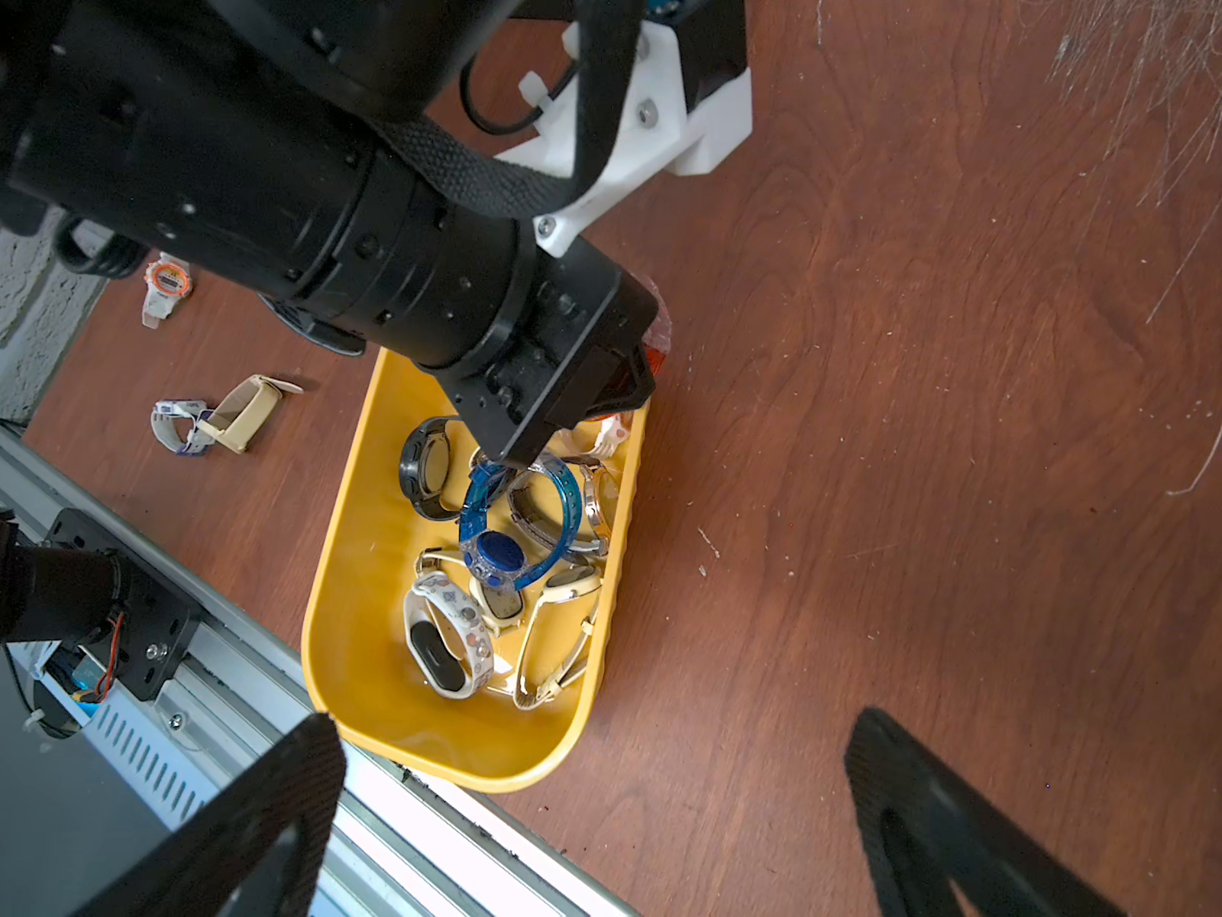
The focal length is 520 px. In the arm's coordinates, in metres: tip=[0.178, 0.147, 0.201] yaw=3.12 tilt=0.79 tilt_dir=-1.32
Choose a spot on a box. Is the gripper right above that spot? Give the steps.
Box: pixel (357, 555)
Going straight down, the gripper lands at: (699, 661)
Error right in the image: about -0.187 m
Error up in the image: about 0.052 m
Image right, in the arm's axes = (cos(yaw), sin(yaw)) = (cos(3.12), sin(3.12)) = (-1.000, 0.022)
Image up, in the arm's axes = (-sin(yaw), cos(yaw)) = (-0.022, -1.000)
Move = error right * image right + error up * image up = -0.187 * (-1.000, 0.022) + 0.052 * (-0.022, -1.000) = (0.186, -0.056) m
New position = tip + move = (0.178, 0.147) + (0.186, -0.056) = (0.364, 0.091) m
Length of the move = sqrt(0.186^2 + (-0.056)^2) = 0.194 m
Lined up (within 0.02 m)? 0.194 >= 0.02, so no
